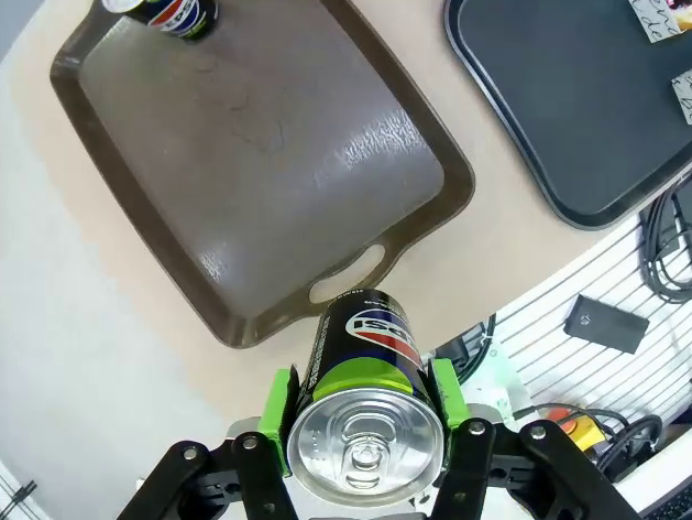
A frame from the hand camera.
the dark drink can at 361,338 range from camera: 5.5 in
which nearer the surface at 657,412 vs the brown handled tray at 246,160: the brown handled tray at 246,160
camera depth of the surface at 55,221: 15.6 in
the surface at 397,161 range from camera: 13.4 in
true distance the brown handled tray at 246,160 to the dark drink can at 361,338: 10.3 in
